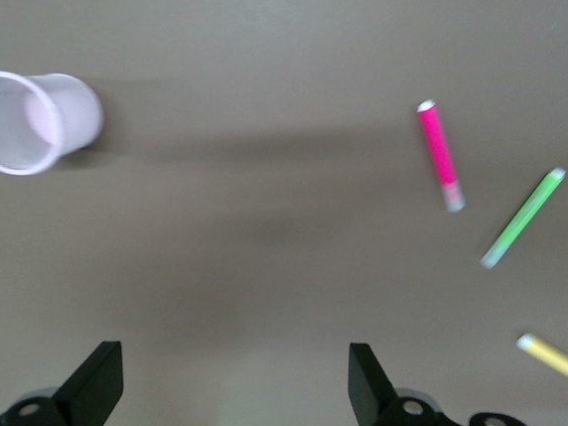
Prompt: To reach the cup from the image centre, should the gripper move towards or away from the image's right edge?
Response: Away from

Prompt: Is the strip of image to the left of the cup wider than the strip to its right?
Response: No

